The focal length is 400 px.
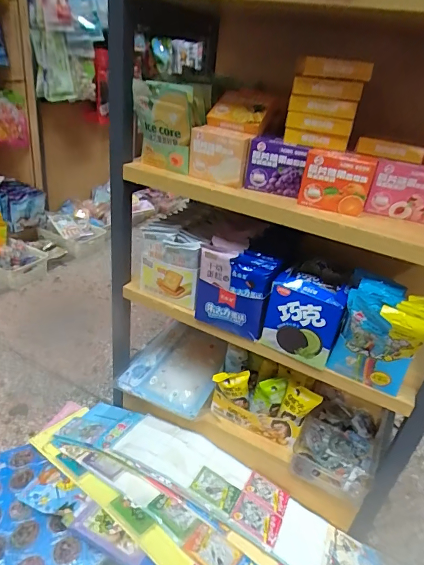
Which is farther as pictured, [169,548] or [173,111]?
[169,548]

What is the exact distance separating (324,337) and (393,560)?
504 mm

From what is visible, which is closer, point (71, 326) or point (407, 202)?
point (407, 202)

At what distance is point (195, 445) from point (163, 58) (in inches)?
74.48

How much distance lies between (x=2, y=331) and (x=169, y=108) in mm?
951

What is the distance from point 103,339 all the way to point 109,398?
240 millimetres

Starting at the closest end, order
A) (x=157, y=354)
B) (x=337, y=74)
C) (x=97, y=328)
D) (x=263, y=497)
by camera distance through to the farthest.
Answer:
(x=337, y=74), (x=263, y=497), (x=157, y=354), (x=97, y=328)

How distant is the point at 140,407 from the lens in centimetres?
97.0

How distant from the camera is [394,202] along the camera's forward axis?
1.927 feet

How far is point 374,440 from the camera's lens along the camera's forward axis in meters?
0.833

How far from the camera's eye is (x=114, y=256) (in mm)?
860

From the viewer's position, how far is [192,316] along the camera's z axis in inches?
29.80

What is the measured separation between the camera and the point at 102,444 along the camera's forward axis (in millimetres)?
835

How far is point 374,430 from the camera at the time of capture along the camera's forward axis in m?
0.851

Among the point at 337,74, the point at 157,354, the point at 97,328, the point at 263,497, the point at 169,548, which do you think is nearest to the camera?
the point at 337,74

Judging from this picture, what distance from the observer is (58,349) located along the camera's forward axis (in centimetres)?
116.9

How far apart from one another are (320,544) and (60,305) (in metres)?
1.074

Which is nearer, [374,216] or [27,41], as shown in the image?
[374,216]

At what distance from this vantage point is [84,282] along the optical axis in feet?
5.044

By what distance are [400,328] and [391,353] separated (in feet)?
0.206

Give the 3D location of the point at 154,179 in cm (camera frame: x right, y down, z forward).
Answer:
(-9.9, -17.7, 68.1)

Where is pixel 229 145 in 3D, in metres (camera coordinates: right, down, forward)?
(0.026, -0.209, 0.603)

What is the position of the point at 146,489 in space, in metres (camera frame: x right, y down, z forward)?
(-0.126, 0.395, 0.754)
